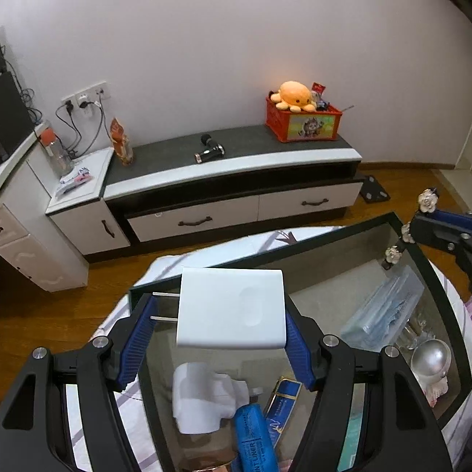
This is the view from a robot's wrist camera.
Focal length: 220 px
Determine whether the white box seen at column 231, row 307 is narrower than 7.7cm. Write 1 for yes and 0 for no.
1

